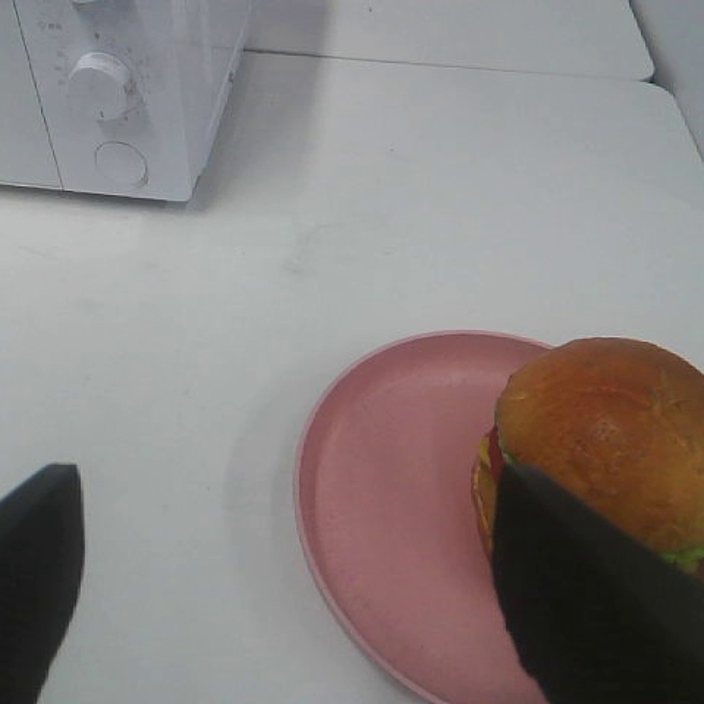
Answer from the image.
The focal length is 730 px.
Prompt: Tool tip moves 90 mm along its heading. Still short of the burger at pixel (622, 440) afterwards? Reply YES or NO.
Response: YES

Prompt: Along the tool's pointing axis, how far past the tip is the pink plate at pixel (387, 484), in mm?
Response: The pink plate at pixel (387, 484) lies ahead of the gripper tips, along the gripper axis, by 230 mm.

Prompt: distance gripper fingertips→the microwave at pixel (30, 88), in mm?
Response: The gap between the jaw tips and the microwave at pixel (30, 88) is about 425 mm.

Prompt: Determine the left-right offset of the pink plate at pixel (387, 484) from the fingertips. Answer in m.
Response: For the fingers to line up with the pink plate at pixel (387, 484), the hand should shift 0.056 m to the right.

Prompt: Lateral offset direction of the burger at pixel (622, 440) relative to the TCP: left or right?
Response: In this image, the burger at pixel (622, 440) sits on the gripper's right.

